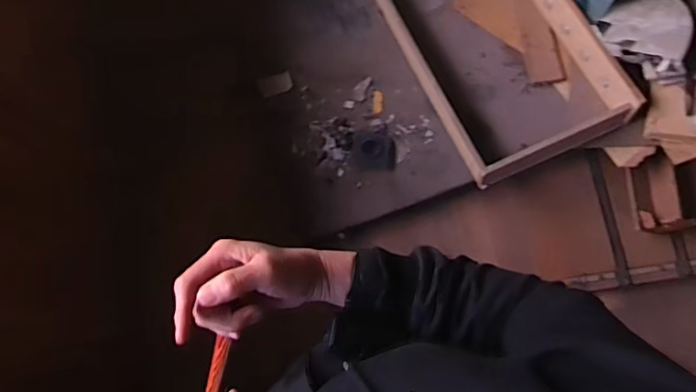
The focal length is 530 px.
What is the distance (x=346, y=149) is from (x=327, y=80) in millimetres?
219

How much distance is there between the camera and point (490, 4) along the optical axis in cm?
146.1

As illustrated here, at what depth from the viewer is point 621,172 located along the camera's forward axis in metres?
1.329

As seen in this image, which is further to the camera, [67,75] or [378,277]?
[67,75]

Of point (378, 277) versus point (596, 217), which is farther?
point (596, 217)

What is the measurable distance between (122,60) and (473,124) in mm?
969

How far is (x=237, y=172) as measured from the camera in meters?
1.410

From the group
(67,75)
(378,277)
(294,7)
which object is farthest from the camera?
(294,7)

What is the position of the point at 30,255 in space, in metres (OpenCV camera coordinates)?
(-0.580, 0.110, 0.974)

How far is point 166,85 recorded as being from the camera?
1.439 meters

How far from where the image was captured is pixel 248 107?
1.465 m

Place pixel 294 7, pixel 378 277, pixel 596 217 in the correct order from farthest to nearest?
pixel 294 7 → pixel 596 217 → pixel 378 277

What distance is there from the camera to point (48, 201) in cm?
106.6

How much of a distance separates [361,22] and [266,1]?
288mm

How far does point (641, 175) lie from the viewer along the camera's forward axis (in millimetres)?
1311

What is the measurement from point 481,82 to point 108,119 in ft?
3.150

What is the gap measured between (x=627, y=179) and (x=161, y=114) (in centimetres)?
119.1

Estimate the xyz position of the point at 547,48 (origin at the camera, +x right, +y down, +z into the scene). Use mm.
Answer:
(530, -394, 1419)

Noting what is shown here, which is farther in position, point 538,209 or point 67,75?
point 538,209

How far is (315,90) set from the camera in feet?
4.864

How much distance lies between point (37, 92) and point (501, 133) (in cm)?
112.0

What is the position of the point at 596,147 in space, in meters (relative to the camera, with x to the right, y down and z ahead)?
(0.611, -0.120, 1.309)

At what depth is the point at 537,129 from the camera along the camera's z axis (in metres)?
1.416
